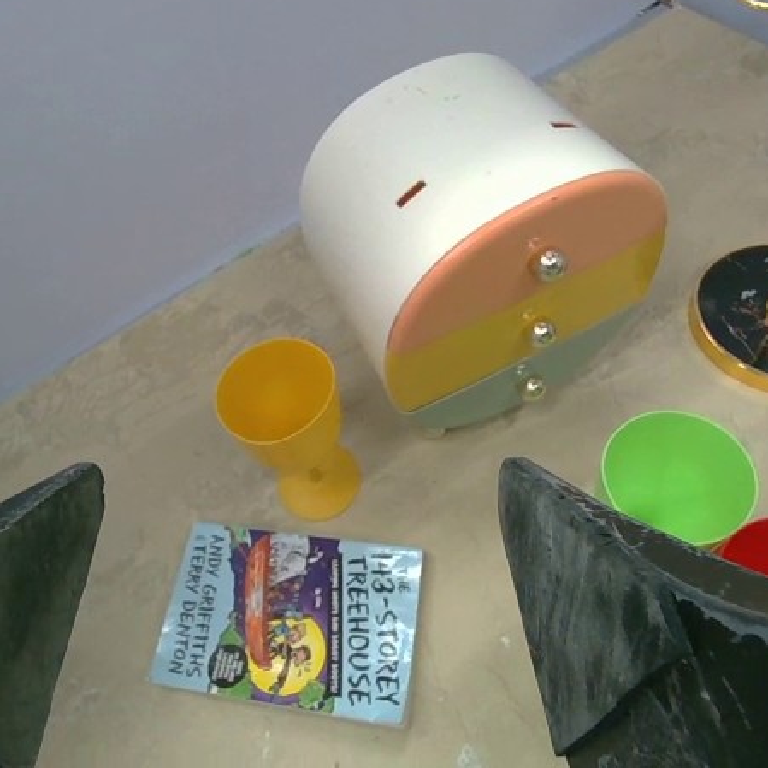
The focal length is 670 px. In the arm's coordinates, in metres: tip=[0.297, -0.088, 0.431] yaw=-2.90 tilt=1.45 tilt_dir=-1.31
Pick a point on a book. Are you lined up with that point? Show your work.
Book: pixel (298, 621)
Where the gripper would land if it went straight down: (420, 718)
Gap right in the picture ≈ -0.088 m
Gap up in the picture ≈ 0.067 m
Picture right, in the arm's axes = (cos(yaw), sin(yaw)) = (cos(-2.90), sin(-2.90)) = (-0.971, -0.239)
Picture up, in the arm's axes = (-sin(yaw), cos(yaw)) = (0.239, -0.971)
Move = gap right · picture right + gap up · picture up = -0.088 · (-0.971, -0.239) + 0.067 · (0.239, -0.971) = (0.101, -0.044) m
Goal = tip + move = (0.297, -0.088) + (0.101, -0.044) = (0.398, -0.132) m
Distance to move = √(0.101² + (-0.044)²) = 0.110 m
Lined up (within 0.02 m)? 0.110 ≥ 0.02, so no
